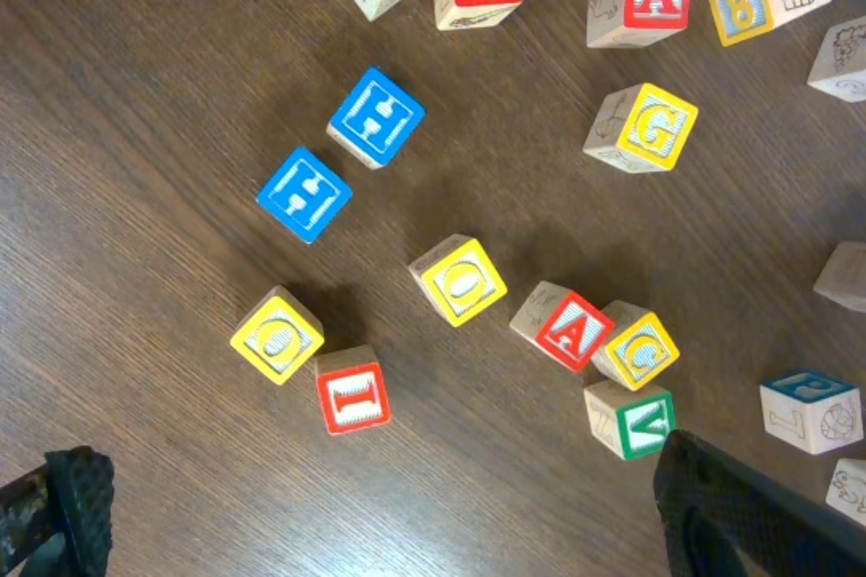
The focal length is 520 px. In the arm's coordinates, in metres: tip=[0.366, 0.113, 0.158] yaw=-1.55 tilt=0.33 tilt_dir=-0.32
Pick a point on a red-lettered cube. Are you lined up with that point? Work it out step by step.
Red-lettered cube: at (352, 382)
Going straight down, the gripper lands at: (327, 309)
Error right in the picture ≈ 0.010 m
Error up in the picture ≈ -0.028 m
Picture right, in the arm's axes = (cos(yaw), sin(yaw)) = (cos(-1.55), sin(-1.55)) = (0.021, -1.000)
Picture up, in the arm's axes = (-sin(yaw), cos(yaw)) = (1.000, 0.021)
Move = error right × picture right + error up × picture up = 0.010 × (0.021, -1.000) + (-0.028) × (1.000, 0.021) = (-0.028, -0.011) m
Goal = tip + move = (0.366, 0.113) + (-0.028, -0.011) = (0.338, 0.102) m
Length of the move = √((-0.028)² + (-0.011)²) = 0.030 m
Lined up (within 0.02 m)? 0.030 ≥ 0.02, so no
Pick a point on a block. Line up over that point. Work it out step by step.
Block: at (279, 335)
Going straight down, the gripper lands at: (327, 309)
Error right in the picture ≈ -0.022 m
Error up in the picture ≈ -0.006 m
Picture right, in the arm's axes = (cos(yaw), sin(yaw)) = (cos(-1.55), sin(-1.55)) = (0.021, -1.000)
Picture up, in the arm's axes = (-sin(yaw), cos(yaw)) = (1.000, 0.021)
Move = error right × picture right + error up × picture up = -0.022 × (0.021, -1.000) + (-0.006) × (1.000, 0.021) = (-0.006, 0.022) m
Goal = tip + move = (0.366, 0.113) + (-0.006, 0.022) = (0.360, 0.135) m
Length of the move = √((-0.006)² + 0.022²) = 0.023 m
Lined up already (within 0.02 m)? 0.023 ≥ 0.02, so no
